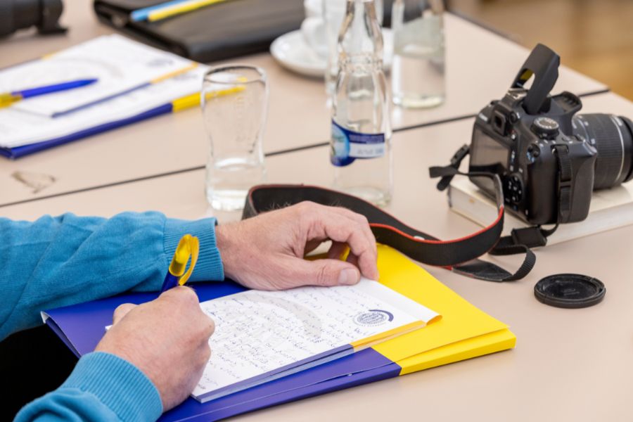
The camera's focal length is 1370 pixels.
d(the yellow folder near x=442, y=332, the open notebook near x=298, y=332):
112 millimetres.
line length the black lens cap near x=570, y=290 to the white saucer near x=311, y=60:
610 millimetres.
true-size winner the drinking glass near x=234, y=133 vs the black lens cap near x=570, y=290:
The drinking glass.
